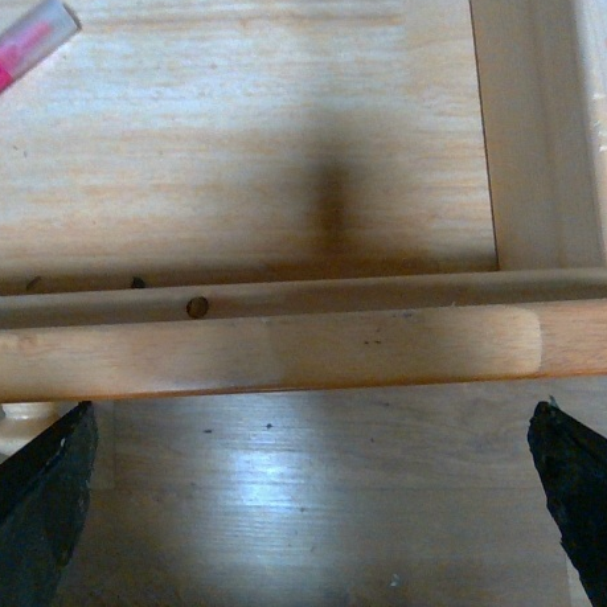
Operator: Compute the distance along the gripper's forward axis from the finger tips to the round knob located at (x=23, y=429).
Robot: Around 4.3 centimeters
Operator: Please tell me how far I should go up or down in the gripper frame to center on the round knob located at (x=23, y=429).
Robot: Down: 4.7 centimeters
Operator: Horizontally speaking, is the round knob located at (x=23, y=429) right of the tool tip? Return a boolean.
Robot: False
